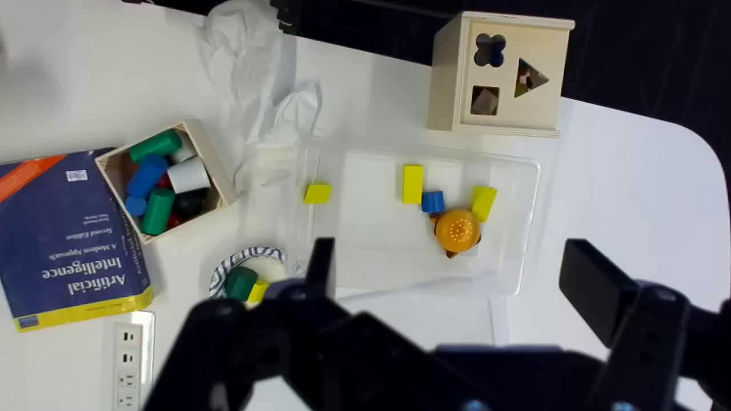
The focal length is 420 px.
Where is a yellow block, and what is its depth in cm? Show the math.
Position in the image: (412, 169)
Endpoints: (412, 203), (413, 164)
Size in pixels = sqrt((413 - 412)^2 + (203 - 164)^2) = 39 px
Actual size ≈ 6.0 cm
Depth = focal length * actual size / size in pixels = 420 * 6.0 / 39 = 64.6 cm
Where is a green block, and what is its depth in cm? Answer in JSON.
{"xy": [242, 278], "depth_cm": 62.0}
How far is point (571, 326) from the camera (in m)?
0.740
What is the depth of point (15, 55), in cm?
57.5
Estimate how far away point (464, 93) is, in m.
0.517
